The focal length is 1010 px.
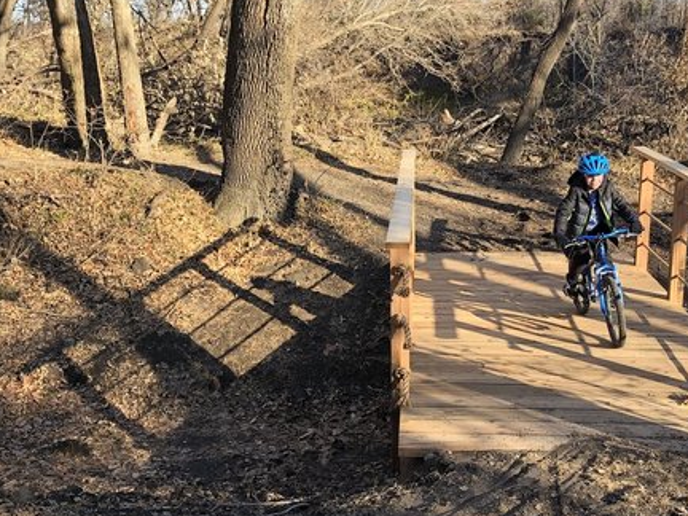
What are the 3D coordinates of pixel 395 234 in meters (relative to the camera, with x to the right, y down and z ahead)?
(0.33, -0.15, 6.49)

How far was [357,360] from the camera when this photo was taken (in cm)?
915

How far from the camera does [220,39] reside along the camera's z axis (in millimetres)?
17887

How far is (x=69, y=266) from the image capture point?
1116 cm

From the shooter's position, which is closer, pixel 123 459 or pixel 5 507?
pixel 5 507

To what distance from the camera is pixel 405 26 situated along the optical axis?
20.8m

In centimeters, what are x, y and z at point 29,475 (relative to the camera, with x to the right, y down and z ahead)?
(-228, 158, 741)

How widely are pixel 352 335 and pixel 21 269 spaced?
3.89 m

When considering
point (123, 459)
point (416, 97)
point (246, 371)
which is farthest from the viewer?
point (416, 97)

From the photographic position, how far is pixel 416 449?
593 cm

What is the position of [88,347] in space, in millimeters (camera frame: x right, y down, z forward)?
(-2402, 855, 9677)

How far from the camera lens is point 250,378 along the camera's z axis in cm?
923

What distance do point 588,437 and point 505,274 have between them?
429 centimetres

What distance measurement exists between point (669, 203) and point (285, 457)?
763 centimetres

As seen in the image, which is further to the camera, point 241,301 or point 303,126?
point 303,126

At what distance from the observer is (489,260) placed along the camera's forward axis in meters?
10.8

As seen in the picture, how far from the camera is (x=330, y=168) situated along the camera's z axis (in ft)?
49.1

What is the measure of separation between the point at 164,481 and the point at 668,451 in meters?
3.49

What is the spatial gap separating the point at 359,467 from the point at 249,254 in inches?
176

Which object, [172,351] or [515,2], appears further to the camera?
[515,2]

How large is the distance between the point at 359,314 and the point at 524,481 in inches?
179

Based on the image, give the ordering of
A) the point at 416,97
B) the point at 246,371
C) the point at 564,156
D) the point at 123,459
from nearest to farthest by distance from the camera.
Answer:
1. the point at 123,459
2. the point at 246,371
3. the point at 564,156
4. the point at 416,97

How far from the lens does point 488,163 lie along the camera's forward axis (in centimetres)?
1660
